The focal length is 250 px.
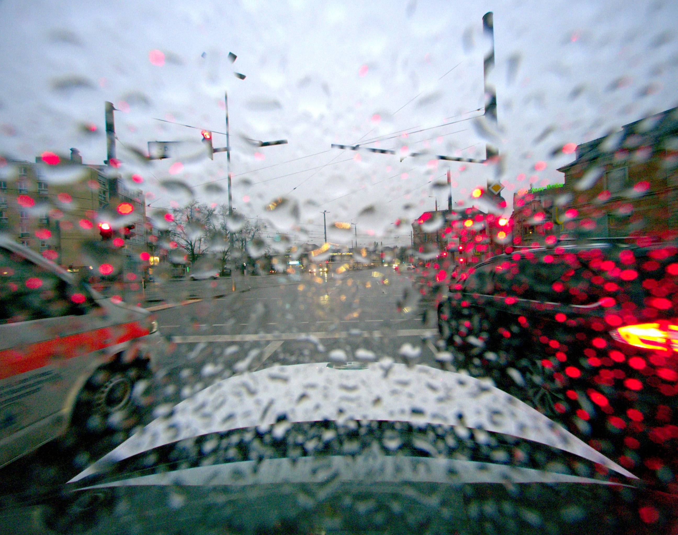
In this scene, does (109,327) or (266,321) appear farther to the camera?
(266,321)

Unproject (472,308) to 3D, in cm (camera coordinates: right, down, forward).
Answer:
(198, 65, 390)

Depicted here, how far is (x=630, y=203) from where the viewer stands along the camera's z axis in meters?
23.2

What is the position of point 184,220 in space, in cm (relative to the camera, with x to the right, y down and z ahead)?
(-620, -175, 985)

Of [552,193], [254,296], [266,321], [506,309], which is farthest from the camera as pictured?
[254,296]

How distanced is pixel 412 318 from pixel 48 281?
6902mm

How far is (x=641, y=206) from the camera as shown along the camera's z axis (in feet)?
74.1

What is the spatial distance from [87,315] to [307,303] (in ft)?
28.5

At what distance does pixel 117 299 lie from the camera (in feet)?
7.89

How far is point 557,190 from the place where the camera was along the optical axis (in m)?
8.57

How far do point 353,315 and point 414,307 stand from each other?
2.72m

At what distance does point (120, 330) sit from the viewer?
2467 mm

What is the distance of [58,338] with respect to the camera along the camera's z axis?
1.99 m

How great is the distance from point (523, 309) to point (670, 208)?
30977 mm

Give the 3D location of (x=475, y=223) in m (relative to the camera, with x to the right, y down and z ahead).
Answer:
(5.14, -1.63, 9.87)

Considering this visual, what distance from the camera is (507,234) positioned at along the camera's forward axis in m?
9.48

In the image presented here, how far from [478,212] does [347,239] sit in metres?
47.8

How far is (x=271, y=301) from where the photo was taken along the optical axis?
11.4 m

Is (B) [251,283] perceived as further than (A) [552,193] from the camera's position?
Yes

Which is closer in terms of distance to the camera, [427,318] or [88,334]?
[88,334]

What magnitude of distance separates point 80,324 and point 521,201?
1146 centimetres

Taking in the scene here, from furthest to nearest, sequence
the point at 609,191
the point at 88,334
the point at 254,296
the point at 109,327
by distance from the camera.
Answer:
the point at 609,191 > the point at 254,296 > the point at 109,327 > the point at 88,334

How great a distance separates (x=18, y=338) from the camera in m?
1.74
